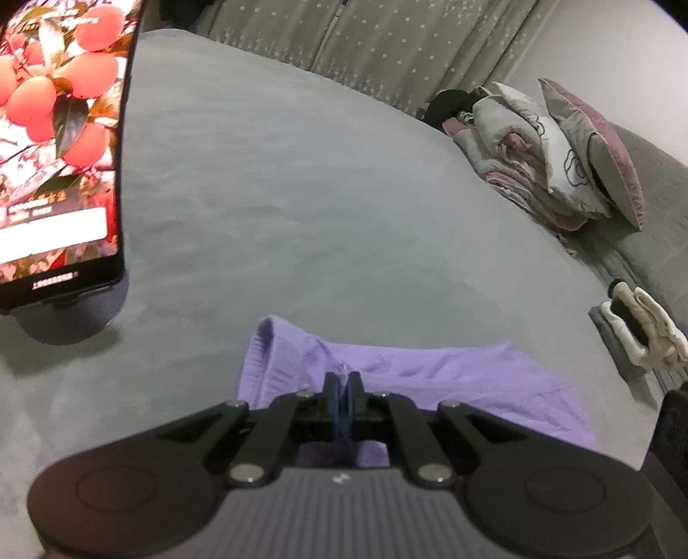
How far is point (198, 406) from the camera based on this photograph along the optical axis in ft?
0.473

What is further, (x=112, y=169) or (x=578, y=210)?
(x=578, y=210)

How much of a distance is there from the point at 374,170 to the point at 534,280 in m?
0.339

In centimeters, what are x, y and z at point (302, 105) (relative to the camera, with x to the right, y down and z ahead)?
(-8.5, -43.0, 60.5)

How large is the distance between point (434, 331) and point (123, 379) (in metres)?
0.234

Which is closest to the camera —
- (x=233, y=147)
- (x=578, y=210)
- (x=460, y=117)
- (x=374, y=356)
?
(x=374, y=356)

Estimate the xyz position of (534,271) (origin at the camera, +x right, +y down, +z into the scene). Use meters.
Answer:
(0.370, -0.058, 0.535)

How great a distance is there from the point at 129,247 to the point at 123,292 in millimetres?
40

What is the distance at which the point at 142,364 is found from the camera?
0.468 feet

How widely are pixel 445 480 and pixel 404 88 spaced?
2512mm

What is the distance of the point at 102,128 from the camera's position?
0.096 meters

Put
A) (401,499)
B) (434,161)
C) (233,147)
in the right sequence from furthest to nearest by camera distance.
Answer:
(434,161) > (233,147) > (401,499)

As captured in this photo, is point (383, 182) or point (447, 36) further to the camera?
point (447, 36)

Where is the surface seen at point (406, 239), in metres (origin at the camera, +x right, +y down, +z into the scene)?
(0.074, -0.072, 0.358)

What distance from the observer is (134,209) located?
0.206 meters

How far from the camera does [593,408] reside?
0.317m

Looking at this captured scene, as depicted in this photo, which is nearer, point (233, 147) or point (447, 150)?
point (233, 147)

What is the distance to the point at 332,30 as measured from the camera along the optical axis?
1632 millimetres

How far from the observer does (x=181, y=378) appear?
0.489ft

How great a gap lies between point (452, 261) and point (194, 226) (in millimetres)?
295

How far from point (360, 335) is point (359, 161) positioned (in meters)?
0.352

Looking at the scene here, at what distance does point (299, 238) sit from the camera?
270 mm

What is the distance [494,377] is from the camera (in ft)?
0.840
